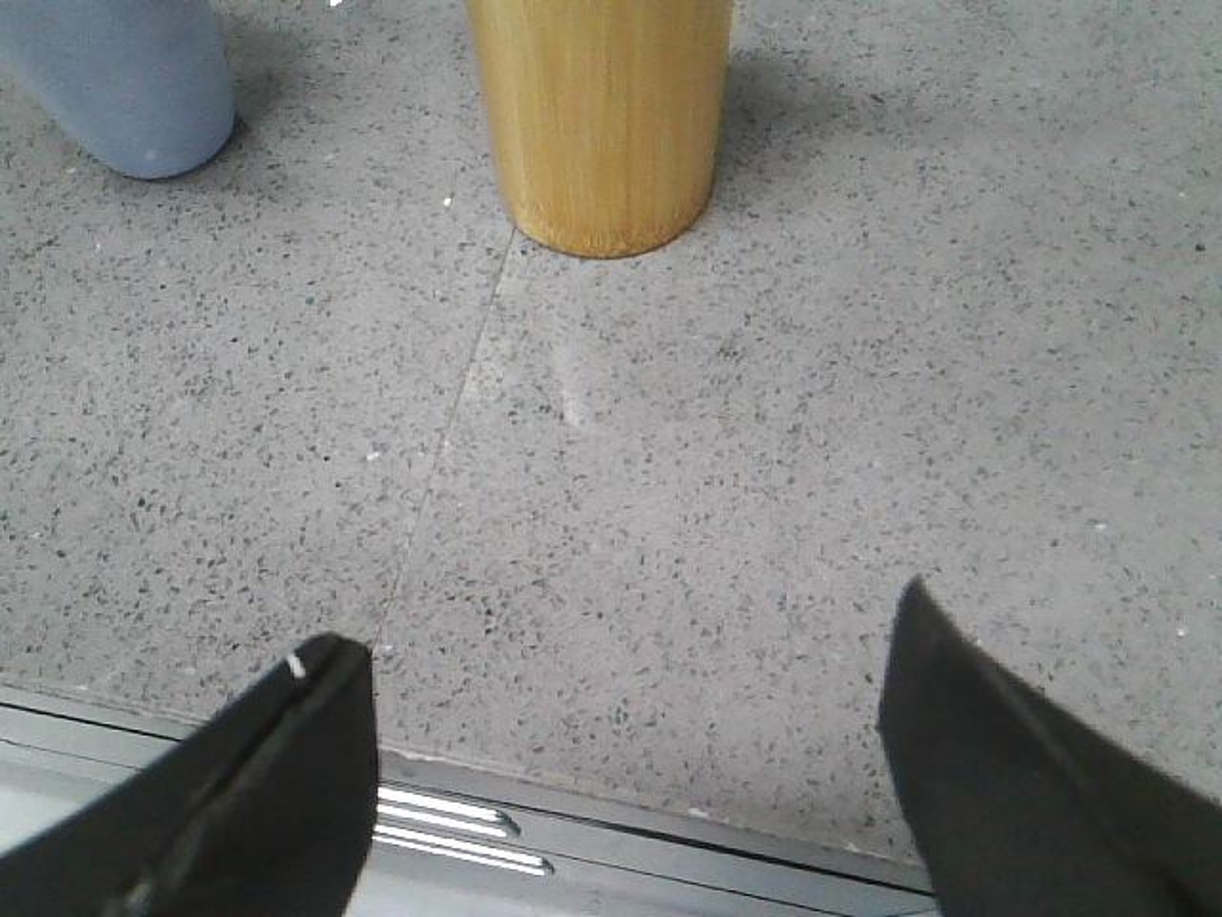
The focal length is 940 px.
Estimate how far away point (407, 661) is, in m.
0.263
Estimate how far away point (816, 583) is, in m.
0.270
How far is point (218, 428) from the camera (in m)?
0.303
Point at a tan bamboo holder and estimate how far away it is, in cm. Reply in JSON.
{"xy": [600, 86], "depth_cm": 27.0}
